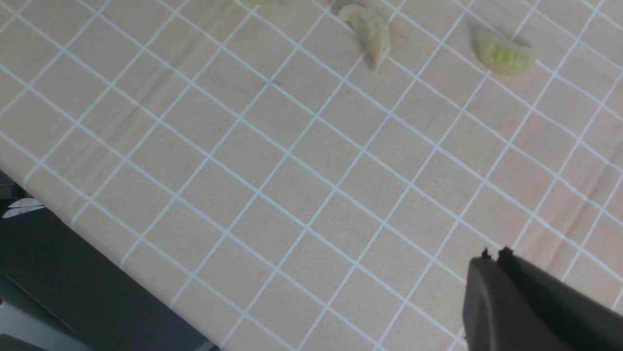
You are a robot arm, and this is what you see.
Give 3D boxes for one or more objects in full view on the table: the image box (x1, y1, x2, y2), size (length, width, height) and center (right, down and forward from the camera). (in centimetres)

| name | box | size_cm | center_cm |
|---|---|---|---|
| pale curved fruit slice | [475, 29, 537, 75] | [5.4, 3.0, 2.4] | [16.2, -10.6, 38.1] |

